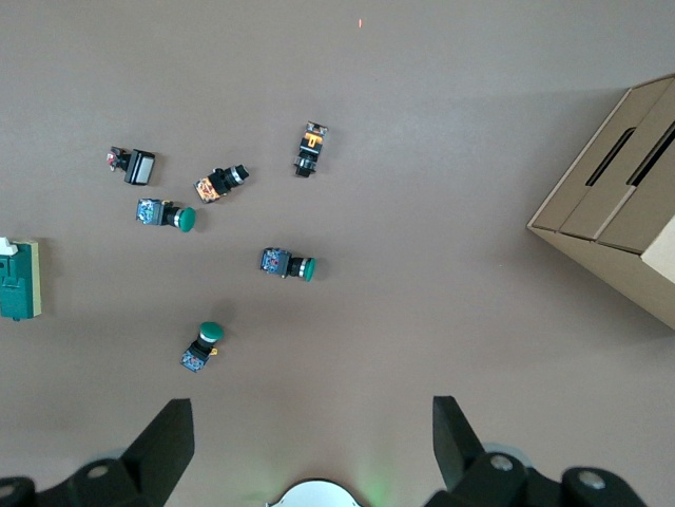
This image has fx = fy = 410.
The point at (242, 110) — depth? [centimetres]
That's 60.2 centimetres.
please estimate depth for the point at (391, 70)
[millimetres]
I'd estimate 586 millimetres.
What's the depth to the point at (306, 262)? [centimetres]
Approximately 61.7 centimetres.
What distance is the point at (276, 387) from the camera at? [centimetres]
67.9 centimetres from the camera.
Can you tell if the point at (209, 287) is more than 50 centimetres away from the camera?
yes
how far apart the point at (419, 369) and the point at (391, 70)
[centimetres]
Roughly 46.3 centimetres in a straight line.
